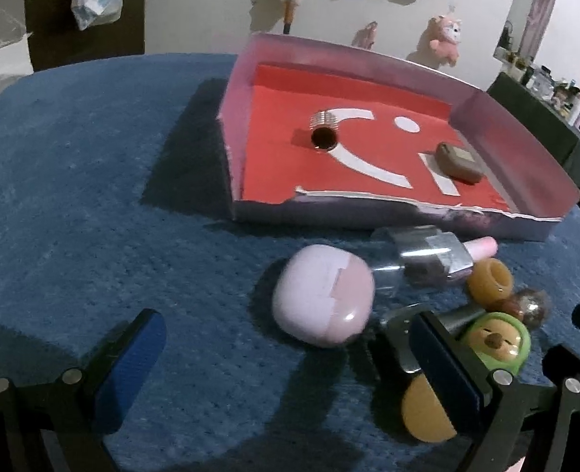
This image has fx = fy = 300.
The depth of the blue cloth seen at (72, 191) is 17 centimetres.
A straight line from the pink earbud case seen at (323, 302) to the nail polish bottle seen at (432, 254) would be 7 centimetres long.
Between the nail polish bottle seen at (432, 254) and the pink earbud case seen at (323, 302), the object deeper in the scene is the nail polish bottle.
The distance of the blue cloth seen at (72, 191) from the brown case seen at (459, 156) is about 33 centimetres.
